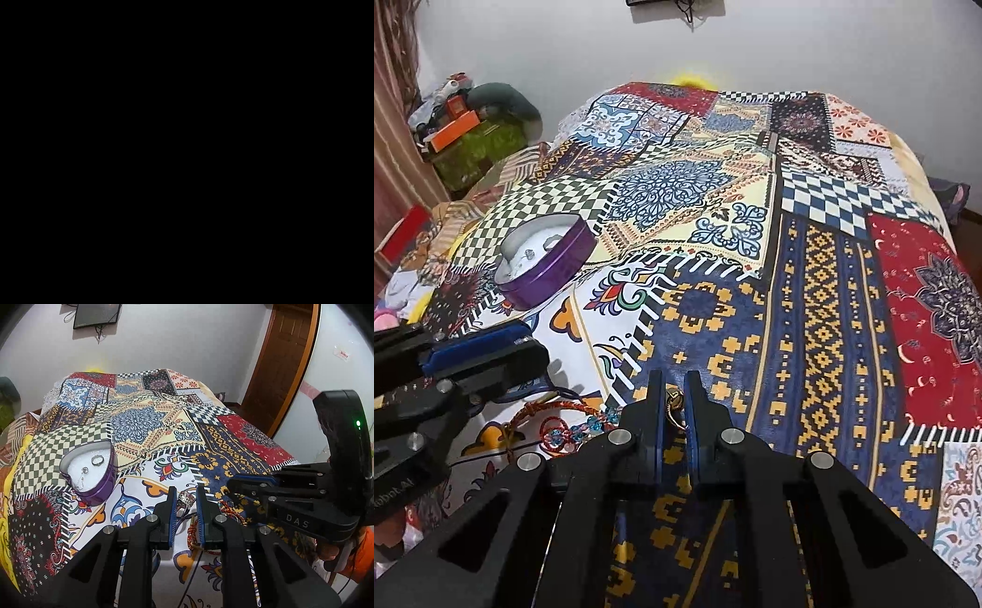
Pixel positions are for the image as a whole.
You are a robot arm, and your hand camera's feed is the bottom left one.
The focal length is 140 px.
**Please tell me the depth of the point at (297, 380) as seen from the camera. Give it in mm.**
775 mm

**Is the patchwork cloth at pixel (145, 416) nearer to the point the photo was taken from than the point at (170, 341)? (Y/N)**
Y

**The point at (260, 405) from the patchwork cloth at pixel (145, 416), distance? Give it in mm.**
1883 mm

